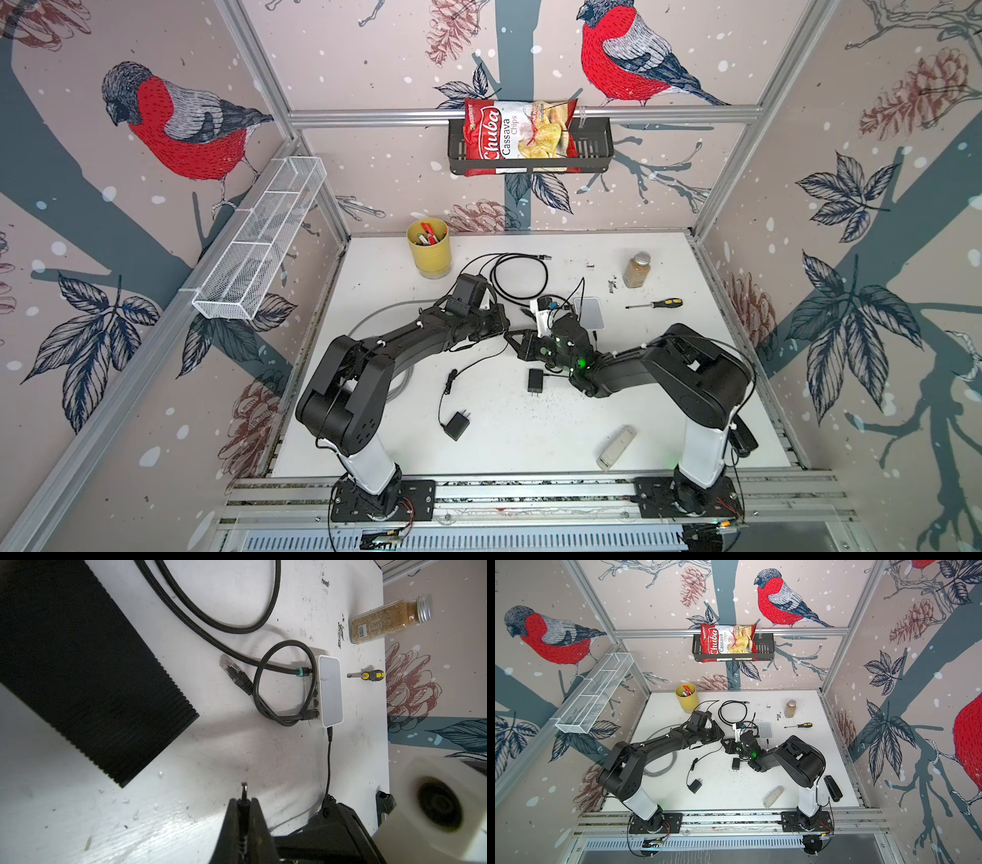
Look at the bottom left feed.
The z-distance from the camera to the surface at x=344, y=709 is 345 mm.
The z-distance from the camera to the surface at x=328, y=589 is 315 mm.
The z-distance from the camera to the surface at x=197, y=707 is 163 mm.
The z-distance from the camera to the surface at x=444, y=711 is 467 mm.
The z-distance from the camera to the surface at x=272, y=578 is 225 mm.
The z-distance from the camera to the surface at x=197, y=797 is 161 mm.
